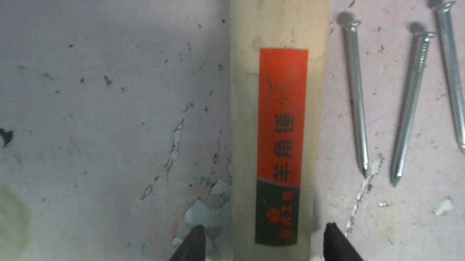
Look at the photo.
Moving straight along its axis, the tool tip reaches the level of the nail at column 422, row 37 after 0.029 meters.
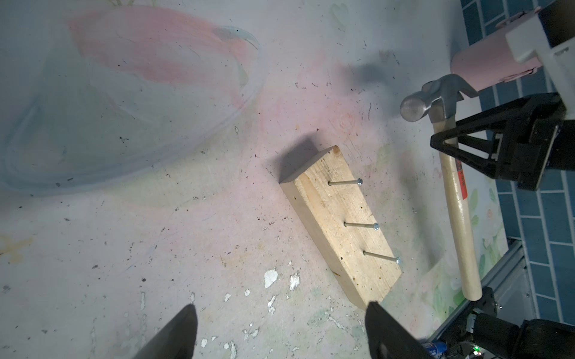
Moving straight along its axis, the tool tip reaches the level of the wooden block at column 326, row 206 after 0.146 meters.
